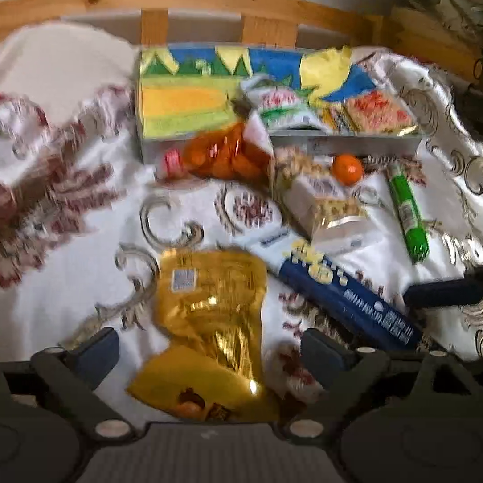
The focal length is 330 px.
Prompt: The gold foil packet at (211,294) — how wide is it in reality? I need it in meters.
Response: 0.056 meters

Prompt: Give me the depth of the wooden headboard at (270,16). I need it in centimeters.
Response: 50.4 centimeters

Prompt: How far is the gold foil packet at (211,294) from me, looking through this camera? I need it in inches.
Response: 6.8 inches

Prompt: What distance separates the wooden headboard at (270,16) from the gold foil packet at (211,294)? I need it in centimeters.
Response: 58.8 centimeters

